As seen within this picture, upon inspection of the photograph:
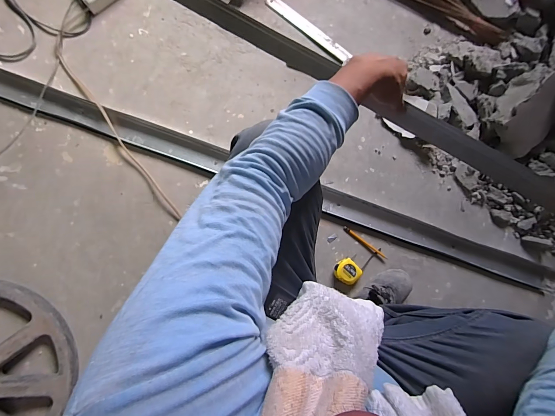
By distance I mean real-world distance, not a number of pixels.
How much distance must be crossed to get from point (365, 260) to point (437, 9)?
2.765 ft

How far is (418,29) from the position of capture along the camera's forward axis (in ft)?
3.239

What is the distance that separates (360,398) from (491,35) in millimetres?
1205

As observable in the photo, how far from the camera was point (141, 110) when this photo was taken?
2.850ft

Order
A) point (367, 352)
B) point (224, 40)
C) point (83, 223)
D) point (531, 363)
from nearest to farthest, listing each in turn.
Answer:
point (367, 352) → point (531, 363) → point (83, 223) → point (224, 40)

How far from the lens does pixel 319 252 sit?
34.39 inches

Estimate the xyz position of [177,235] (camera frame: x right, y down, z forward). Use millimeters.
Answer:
(-93, 26, 277)

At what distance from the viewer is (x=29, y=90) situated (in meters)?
0.835

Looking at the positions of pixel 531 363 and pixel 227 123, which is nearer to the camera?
pixel 531 363

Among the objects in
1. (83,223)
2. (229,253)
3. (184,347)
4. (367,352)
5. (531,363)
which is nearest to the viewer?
(184,347)

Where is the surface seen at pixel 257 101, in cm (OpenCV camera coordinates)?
(-6.1, -31.8, 90.7)

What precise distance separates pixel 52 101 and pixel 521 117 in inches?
51.47

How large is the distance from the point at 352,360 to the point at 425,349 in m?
0.375

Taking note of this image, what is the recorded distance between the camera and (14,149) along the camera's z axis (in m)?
0.807

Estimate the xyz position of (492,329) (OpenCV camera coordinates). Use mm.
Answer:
(339, 191, 456)

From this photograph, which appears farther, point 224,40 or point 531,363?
point 224,40

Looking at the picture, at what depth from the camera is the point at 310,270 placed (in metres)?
0.491

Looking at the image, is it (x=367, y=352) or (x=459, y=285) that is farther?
(x=459, y=285)

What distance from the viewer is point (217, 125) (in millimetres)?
885

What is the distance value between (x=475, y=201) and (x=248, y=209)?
36.35 inches

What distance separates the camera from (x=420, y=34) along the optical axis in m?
0.985

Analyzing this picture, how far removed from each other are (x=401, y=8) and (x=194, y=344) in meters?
1.189

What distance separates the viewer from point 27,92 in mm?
835
